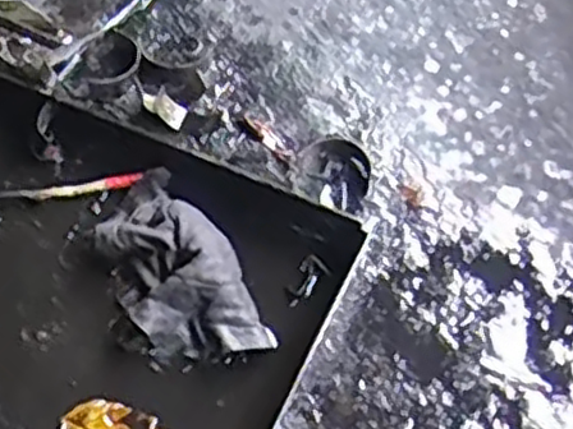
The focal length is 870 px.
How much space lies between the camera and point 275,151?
786 millimetres

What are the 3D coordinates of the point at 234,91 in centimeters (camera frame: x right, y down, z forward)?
(-4.9, -11.8, 82.4)

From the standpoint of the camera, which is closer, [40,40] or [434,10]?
[40,40]

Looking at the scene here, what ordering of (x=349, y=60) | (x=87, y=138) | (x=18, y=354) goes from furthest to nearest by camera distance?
(x=349, y=60) → (x=87, y=138) → (x=18, y=354)

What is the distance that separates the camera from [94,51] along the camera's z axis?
2.786ft

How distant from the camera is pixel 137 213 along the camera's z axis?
69.9 centimetres

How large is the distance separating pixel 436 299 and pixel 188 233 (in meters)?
0.21

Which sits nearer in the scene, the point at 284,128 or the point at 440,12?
the point at 284,128

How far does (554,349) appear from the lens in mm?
702

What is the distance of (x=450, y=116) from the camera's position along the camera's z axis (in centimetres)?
83.2

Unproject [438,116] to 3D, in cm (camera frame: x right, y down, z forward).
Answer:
(14.5, -9.4, 82.7)

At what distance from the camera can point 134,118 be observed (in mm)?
796

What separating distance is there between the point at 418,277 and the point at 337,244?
78 mm

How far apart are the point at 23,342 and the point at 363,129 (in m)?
0.35

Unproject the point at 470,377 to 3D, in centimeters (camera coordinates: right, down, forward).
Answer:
(14.2, 12.6, 68.0)

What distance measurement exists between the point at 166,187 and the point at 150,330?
0.444 feet

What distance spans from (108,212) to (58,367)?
0.14 metres

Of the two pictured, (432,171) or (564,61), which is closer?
(432,171)

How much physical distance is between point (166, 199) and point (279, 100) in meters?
0.18

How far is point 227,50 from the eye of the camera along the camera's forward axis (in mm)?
855

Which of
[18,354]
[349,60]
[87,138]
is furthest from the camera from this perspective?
[349,60]

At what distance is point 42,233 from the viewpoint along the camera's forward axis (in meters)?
0.71

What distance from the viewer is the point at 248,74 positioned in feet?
2.75
